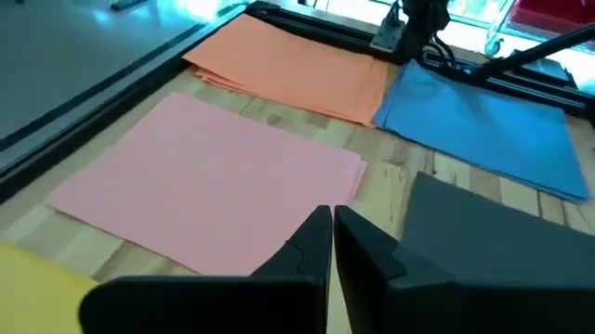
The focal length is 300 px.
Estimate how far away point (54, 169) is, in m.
0.34
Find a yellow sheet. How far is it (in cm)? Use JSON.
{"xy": [44, 290], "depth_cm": 25.2}
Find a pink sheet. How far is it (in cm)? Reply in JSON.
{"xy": [205, 186], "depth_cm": 34.3}
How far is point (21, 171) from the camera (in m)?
0.32
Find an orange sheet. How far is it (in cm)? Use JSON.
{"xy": [257, 60], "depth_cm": 54.5}
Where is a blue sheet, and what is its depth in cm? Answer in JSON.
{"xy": [503, 131], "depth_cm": 49.0}
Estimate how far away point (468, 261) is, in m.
0.31
